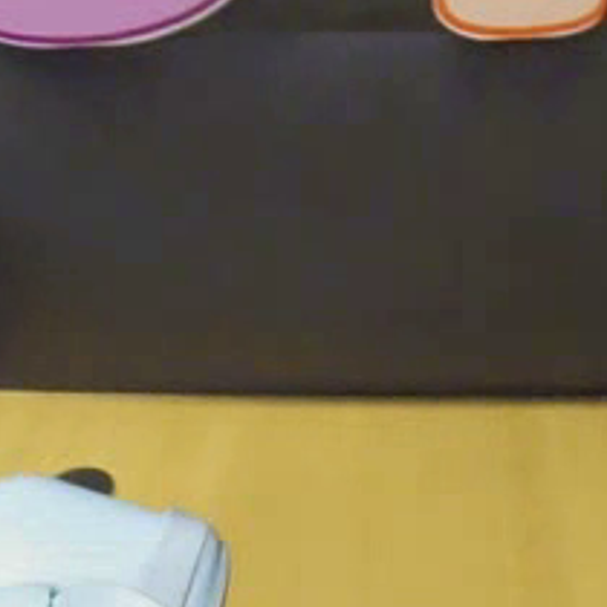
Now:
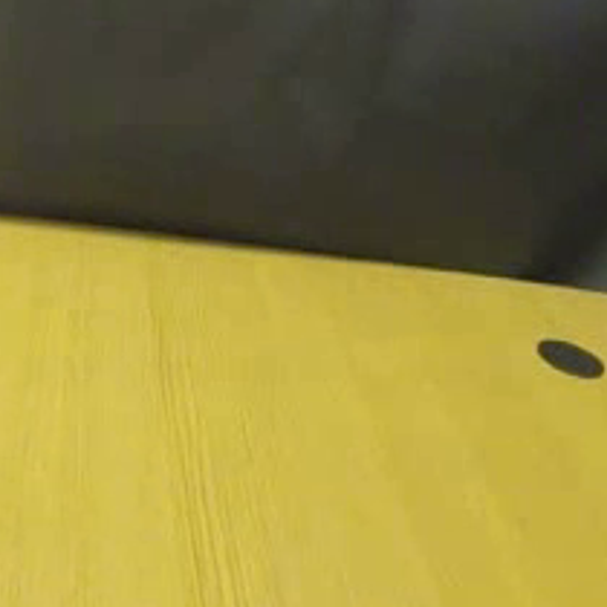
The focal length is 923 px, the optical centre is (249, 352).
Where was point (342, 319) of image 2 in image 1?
out of view
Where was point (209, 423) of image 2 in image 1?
out of view
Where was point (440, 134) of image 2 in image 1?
out of view
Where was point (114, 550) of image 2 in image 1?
out of view
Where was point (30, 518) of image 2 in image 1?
out of view
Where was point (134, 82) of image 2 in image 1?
out of view
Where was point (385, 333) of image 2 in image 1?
out of view
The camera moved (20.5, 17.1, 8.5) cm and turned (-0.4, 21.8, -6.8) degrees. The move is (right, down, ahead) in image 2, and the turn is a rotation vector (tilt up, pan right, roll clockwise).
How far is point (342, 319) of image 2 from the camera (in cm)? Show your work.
In image 1: out of view, so can't triangulate
Depth by eye ≈ 62.8 cm
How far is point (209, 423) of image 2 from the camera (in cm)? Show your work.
In image 1: out of view, so can't triangulate
Depth by eye ≈ 48.4 cm
